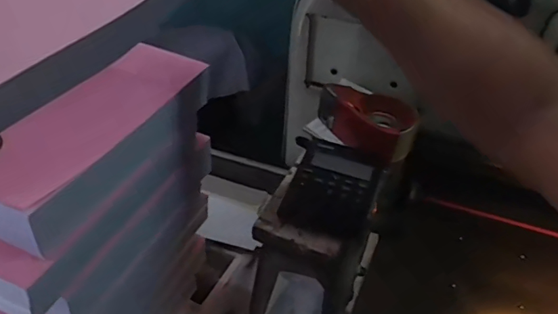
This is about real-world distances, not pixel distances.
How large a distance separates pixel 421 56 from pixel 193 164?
1.142 feet

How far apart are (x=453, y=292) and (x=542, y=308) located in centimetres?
28.1

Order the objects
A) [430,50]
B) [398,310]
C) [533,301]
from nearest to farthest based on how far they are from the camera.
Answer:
[430,50] < [398,310] < [533,301]

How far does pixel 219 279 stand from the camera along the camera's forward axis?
0.865 m

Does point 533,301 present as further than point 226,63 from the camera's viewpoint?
No

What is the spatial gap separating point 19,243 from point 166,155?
0.192m

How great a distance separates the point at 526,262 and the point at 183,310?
0.702 metres

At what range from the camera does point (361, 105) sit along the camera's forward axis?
66.7cm

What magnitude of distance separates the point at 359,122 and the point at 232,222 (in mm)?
361

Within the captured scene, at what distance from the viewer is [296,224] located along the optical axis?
581 millimetres

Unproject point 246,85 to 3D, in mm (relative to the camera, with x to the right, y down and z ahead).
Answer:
(-88, -191, 1286)

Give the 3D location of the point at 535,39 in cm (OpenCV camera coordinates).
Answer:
(17.7, -8.1, 33.2)

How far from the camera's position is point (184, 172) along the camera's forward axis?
0.622 m

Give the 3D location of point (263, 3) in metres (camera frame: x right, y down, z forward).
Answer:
(-0.040, -0.405, 1.269)

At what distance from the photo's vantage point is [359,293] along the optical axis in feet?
2.693

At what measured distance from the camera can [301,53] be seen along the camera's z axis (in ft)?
2.708

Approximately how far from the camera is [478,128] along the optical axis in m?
0.374

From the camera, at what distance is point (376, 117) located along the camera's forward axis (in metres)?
0.716

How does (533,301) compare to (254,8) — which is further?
(254,8)

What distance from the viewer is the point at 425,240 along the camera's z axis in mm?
1078

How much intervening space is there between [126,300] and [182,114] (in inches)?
9.78

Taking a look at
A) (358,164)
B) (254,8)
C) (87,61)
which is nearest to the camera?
(87,61)

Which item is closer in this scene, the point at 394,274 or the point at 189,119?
the point at 189,119
